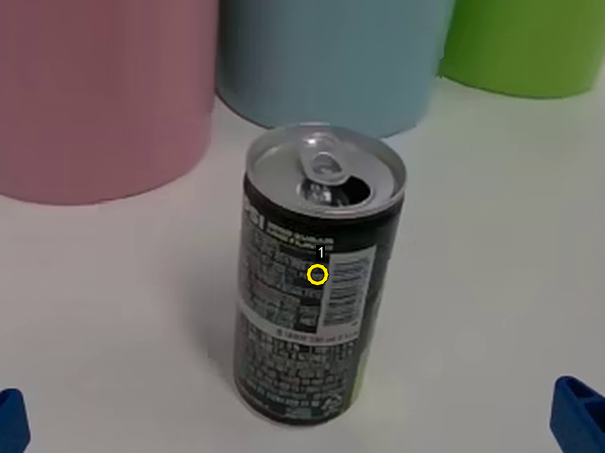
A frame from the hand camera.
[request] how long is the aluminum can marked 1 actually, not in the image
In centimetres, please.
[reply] about 11.2 cm
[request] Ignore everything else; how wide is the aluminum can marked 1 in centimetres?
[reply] about 4.9 cm
